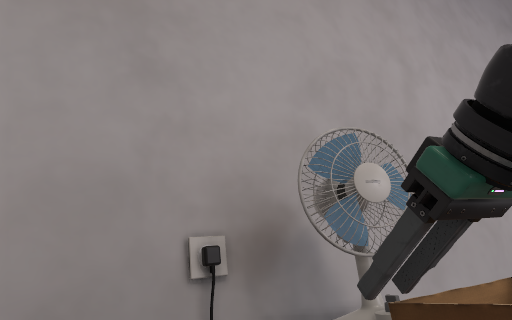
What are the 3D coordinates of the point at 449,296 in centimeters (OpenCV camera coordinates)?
(25.9, 18.2, 46.8)

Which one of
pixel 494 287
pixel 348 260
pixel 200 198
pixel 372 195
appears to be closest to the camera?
pixel 494 287

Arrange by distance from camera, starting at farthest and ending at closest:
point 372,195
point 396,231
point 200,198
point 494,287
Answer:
1. point 200,198
2. point 372,195
3. point 494,287
4. point 396,231

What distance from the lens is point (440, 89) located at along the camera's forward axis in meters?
1.51

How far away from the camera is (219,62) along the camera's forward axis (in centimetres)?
93.6

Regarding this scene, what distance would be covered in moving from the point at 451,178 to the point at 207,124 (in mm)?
676

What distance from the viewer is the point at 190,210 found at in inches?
29.96

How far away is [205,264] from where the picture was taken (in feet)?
2.31

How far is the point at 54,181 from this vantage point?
2.119ft

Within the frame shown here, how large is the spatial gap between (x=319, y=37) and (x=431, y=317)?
1.01 m

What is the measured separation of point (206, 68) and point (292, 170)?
351 millimetres

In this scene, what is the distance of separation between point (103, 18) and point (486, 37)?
2.06 m

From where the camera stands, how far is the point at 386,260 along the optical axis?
0.29 metres

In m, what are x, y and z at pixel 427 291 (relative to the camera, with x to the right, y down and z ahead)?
(0.518, 0.397, 1.058)

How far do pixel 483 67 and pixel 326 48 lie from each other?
1137 millimetres

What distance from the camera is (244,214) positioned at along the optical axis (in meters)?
0.82

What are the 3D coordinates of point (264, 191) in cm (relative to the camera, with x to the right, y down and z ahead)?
(2.1, 7.9, 87.5)

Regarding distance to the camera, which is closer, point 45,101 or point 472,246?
point 45,101

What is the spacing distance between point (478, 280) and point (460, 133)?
1.23 m

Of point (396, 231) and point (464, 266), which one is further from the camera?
point (464, 266)

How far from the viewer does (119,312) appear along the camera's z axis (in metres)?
0.63

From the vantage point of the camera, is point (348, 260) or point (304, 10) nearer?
point (348, 260)

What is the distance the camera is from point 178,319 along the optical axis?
677 millimetres
